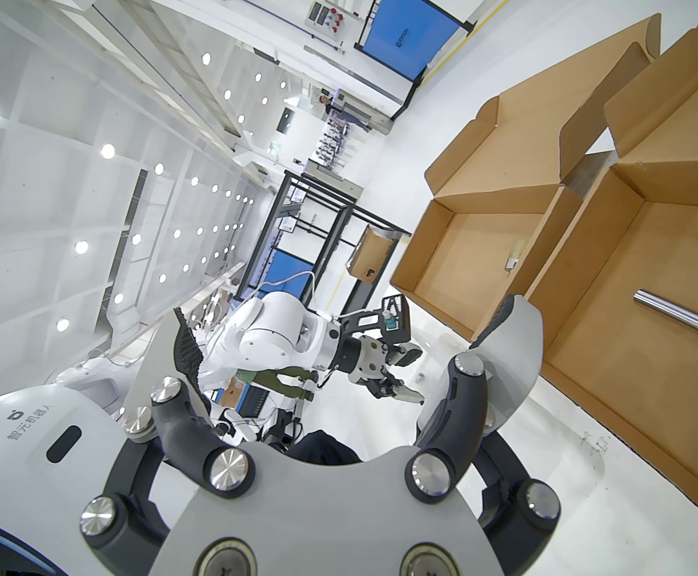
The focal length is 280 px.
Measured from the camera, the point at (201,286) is 5.72 meters away.
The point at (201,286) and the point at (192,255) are 0.68 meters apart.
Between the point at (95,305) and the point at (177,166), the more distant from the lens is the point at (177,166).
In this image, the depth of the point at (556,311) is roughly 0.30 meters.
